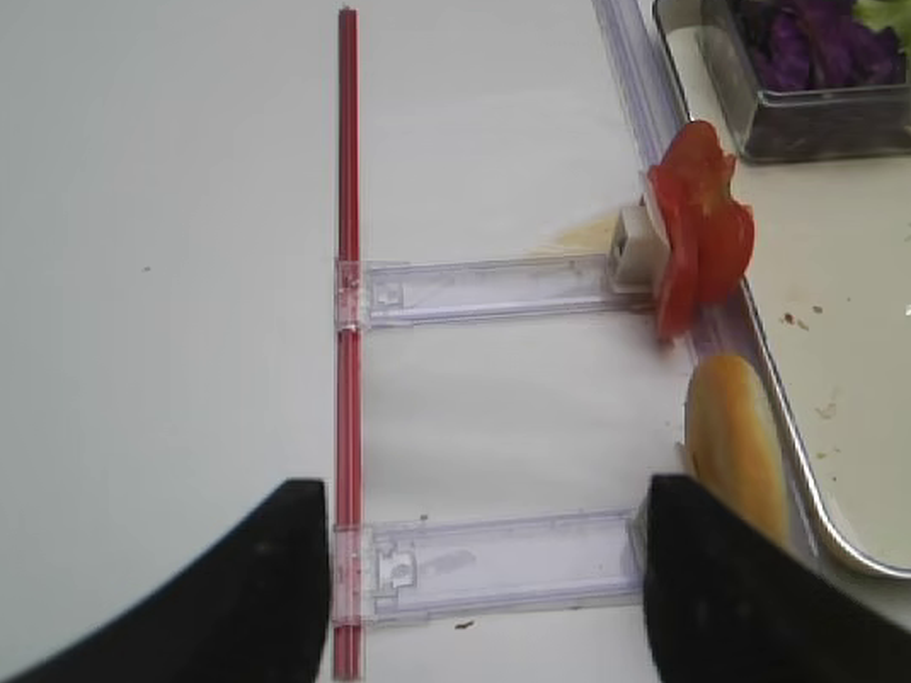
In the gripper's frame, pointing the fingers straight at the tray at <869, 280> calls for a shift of 0.184 m to the right and 0.046 m down.
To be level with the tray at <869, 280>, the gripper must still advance 0.276 m.
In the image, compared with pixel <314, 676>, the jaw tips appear higher.
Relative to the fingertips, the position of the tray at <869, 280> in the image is higher.
